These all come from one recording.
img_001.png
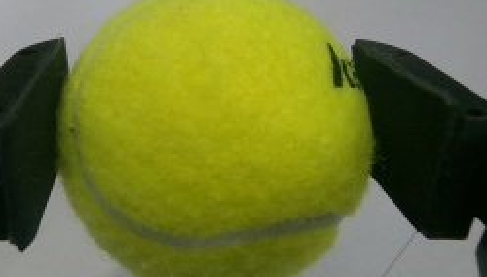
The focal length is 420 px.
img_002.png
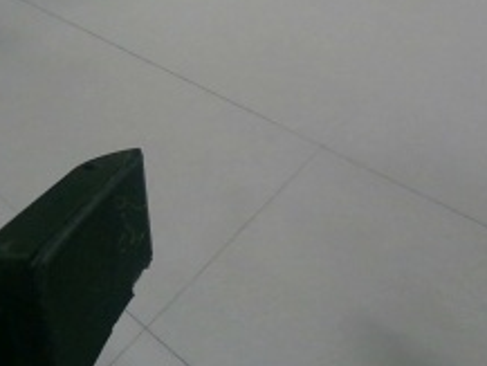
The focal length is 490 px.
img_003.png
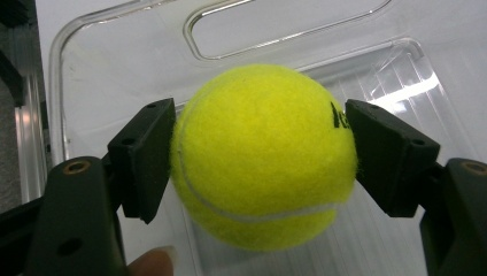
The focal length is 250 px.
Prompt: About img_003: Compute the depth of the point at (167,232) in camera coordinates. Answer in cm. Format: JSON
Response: {"estimate_cm": 12.6}

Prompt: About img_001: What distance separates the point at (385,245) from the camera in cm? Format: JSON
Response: {"estimate_cm": 22.8}

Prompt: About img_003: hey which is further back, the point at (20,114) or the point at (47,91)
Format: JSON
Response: {"estimate": "point at (20,114)"}

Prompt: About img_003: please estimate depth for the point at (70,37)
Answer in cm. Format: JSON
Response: {"estimate_cm": 16.6}

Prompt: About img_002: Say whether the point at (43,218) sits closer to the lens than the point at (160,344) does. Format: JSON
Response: {"estimate": true}

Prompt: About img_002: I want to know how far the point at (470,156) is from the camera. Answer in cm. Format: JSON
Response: {"estimate_cm": 18.0}

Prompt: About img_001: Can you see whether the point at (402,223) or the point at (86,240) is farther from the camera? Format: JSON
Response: {"estimate": "point at (402,223)"}

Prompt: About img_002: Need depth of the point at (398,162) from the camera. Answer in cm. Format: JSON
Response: {"estimate_cm": 18.5}

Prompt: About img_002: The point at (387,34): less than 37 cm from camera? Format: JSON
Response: {"estimate": true}

